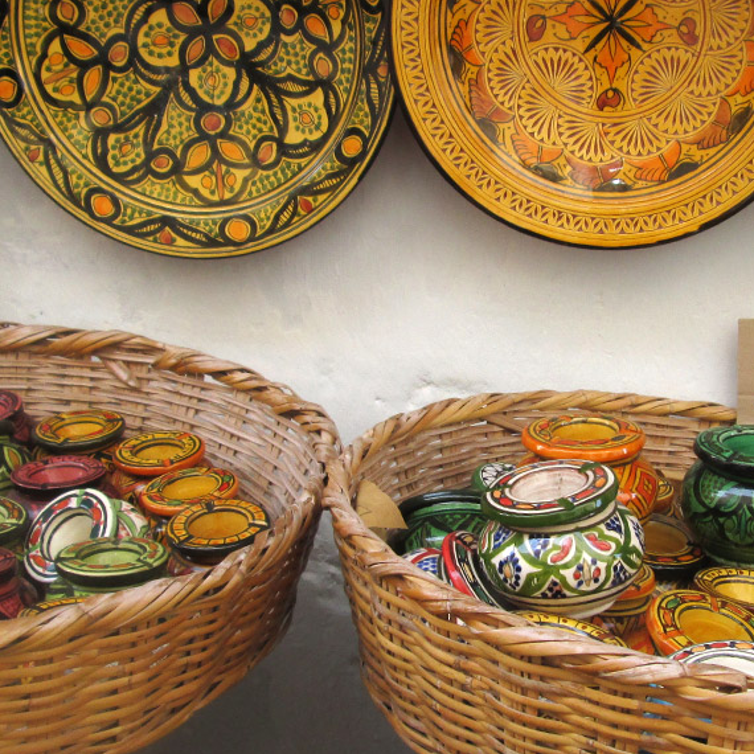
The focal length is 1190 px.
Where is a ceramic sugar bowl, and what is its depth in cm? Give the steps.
Pixel: (558, 539)
Edge pixels: (483, 495), (632, 580)
Size in the image = sqrt((632 - 483)**2 + (580 - 495)**2) = 172 px
True size ~ 9.9 cm
Depth = focal length * true size / size in the image = 1190 * 9.9 / 172 = 68.5 cm
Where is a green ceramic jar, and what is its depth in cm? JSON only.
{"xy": [753, 495], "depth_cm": 75.5}
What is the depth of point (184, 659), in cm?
69.6
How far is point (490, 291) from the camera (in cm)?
98.7
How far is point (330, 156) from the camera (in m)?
0.950
